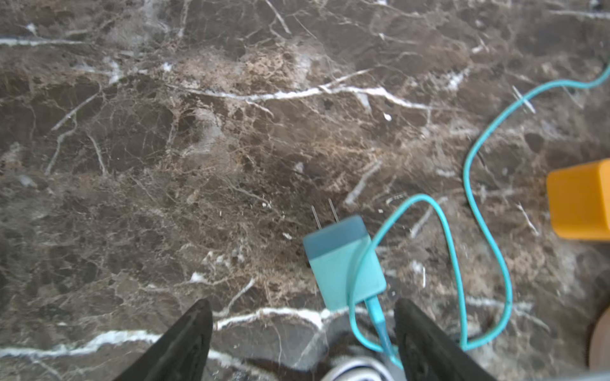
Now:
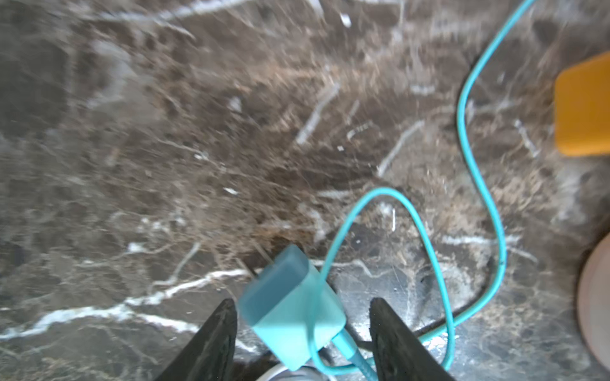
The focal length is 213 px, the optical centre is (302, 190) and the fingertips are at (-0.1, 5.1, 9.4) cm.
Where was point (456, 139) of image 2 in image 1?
[472, 214]
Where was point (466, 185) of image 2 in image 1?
[483, 253]
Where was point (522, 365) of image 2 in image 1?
out of view
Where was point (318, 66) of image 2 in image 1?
[365, 146]
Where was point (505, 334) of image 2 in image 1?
out of view
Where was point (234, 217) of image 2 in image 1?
[287, 259]
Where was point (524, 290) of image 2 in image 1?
[541, 356]
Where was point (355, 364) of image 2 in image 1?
out of view
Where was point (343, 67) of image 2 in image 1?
[385, 149]
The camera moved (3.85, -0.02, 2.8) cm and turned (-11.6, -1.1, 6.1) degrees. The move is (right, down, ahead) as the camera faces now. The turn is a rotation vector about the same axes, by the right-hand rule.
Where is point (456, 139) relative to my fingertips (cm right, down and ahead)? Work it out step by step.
Same point in image 1: (472, 214)
Lens distortion: small
With the camera's turn undone = (472, 214) rotated by (11.6, 1.1, -6.1) degrees = (479, 152)
Shift in x = 479 - 456 = 23 px
Pixels from centre = 479 - 302 = 177 px
Depth = (focal length * move right - pixels from centre * move ahead) / shift = (213 * 3.85 - 177 * 2.8) / 23 = (820.05 - 495.6) / 23 = 324.45 / 23 = 14.1 cm
Right of the camera: about 10.2 cm
Down from the camera: about -3.2 cm
Offset = (right, down, depth) - fingertips = (10.2, -3.2, 14.1) - (-0.1, 5.1, 9.4) = (10.3, -8.3, 4.7) cm
Is that point where the fingertips would close? no
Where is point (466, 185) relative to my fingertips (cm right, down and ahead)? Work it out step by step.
Same point in image 1: (483, 253)
Lens distortion: small
With the camera's turn undone = (483, 253) rotated by (11.6, 1.1, -6.1) degrees = (488, 190)
Shift in x = 488 - 466 = 22 px
Pixels from centre = 488 - 302 = 186 px
Depth = (focal length * move right - pixels from centre * move ahead) / shift = (213 * 3.85 - 186 * 2.8) / 22 = (820.05 - 520.8) / 22 = 299.25 / 22 = 13.6 cm
Right of the camera = (x - centre x) * depth / focal length = (466 - 302) * 13.6 / 213 = 10.5 cm
Down from the camera = (y - centre y) * depth / focal length = (185 - 190) * 13.6 / 213 = -0.3 cm
Offset = (right, down, depth) - fingertips = (10.5, -0.3, 13.6) - (-0.1, 5.1, 9.4) = (10.6, -5.4, 4.2) cm
Is that point where the fingertips would close? no
